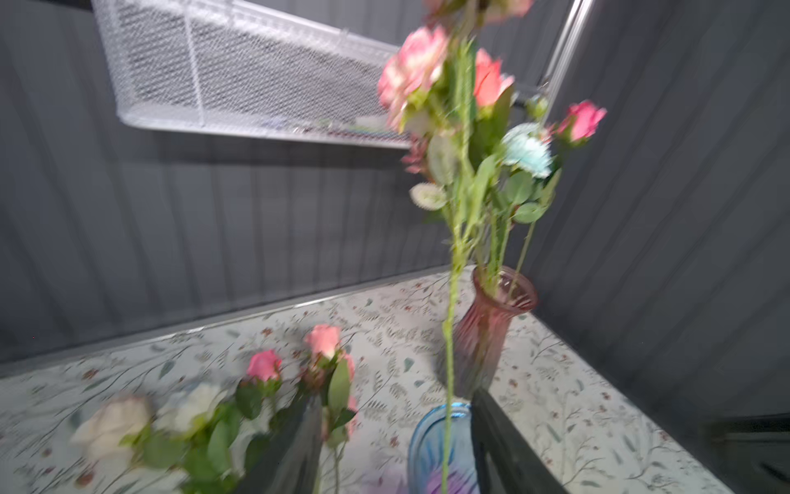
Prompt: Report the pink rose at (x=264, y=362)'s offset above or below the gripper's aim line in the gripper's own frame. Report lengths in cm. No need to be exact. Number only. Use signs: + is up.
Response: -25

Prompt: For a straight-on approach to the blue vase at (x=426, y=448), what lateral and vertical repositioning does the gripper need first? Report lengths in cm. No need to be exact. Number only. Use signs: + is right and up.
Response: (+3, -14)

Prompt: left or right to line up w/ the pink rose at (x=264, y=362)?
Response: left

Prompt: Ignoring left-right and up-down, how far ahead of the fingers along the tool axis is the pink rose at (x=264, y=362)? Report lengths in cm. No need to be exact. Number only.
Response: 25

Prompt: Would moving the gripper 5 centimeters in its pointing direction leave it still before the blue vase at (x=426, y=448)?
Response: Yes

